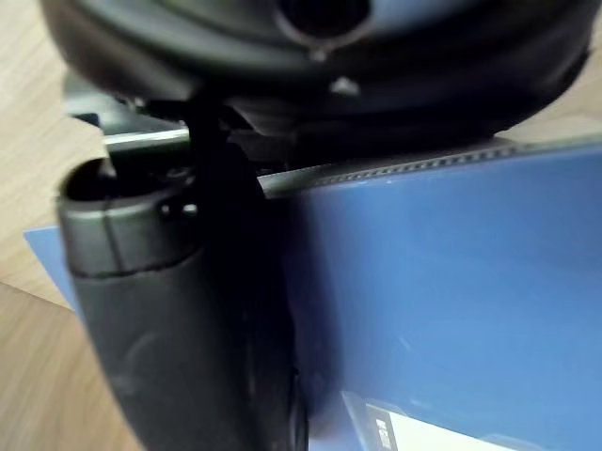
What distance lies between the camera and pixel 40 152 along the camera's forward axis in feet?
0.556

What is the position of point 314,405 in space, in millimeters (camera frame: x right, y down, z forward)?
(3, 66, 107)

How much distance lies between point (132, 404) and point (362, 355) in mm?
62

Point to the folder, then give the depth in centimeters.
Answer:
(452, 281), 6.7 centimeters

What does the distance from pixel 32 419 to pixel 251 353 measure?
0.289 metres

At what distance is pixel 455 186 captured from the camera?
0.059 m

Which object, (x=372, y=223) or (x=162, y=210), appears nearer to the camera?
(x=162, y=210)

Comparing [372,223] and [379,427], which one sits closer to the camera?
[372,223]

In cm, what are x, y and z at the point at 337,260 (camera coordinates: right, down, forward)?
(0.8, 0.8, 7.6)

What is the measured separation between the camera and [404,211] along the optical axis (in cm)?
6.4

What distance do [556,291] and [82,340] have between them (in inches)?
14.18

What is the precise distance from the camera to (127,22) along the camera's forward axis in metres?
0.041

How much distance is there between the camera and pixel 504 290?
2.48 inches

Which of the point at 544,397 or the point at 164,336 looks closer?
the point at 164,336

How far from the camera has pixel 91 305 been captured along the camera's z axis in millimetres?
55

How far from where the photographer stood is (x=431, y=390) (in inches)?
3.40

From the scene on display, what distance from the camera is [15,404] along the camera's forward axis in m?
0.214
